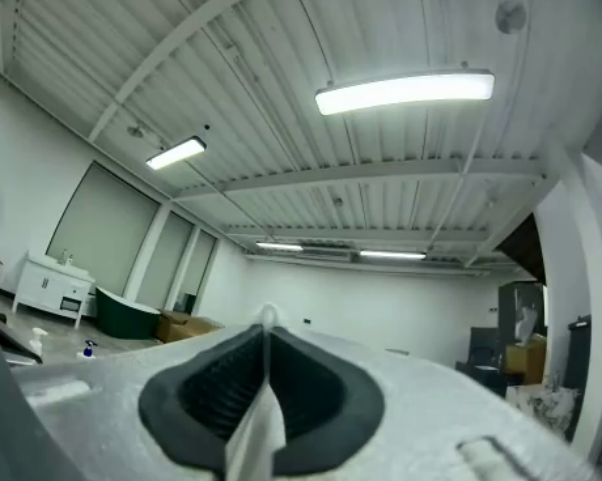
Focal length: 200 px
Between point (308, 320) and point (402, 228), what's closest to the camera?
a) point (402, 228)
b) point (308, 320)
=> a
How distant is point (308, 320) from point (258, 96)?
a) 4.74 m
b) 8.61 m
=> a
If you stretched a string from point (198, 281) straight to point (418, 191), how long would it be?
a) 4.85 m
b) 2.48 m
=> a
Next, the distance between point (319, 174) and point (270, 139).
a) 0.71 m
b) 1.30 m
=> a
Estimate the distance between the camera and point (418, 191).
a) 1.22 m
b) 2.38 m
c) 4.64 m
d) 0.63 m
=> b
Is point (198, 281) less than 3.3 m away from where the picture was taken?
a) Yes
b) No
=> b
